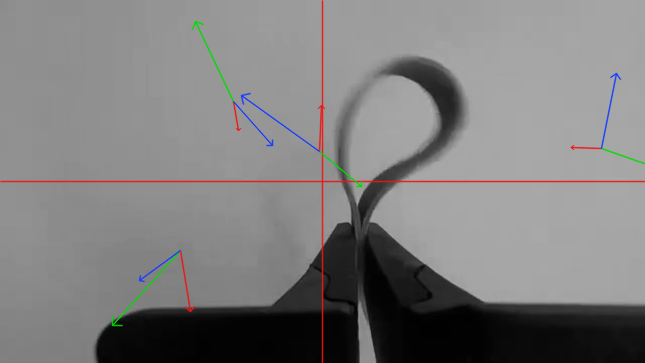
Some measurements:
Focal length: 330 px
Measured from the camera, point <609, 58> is 19.9 centimetres away.
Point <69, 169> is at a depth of 17.3 centimetres.
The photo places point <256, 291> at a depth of 17.5 centimetres.
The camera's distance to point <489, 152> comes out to 18.9 centimetres.
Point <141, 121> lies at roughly 17.7 centimetres from the camera.
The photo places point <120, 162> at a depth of 17.5 centimetres.
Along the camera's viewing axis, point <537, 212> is 18.9 centimetres out.
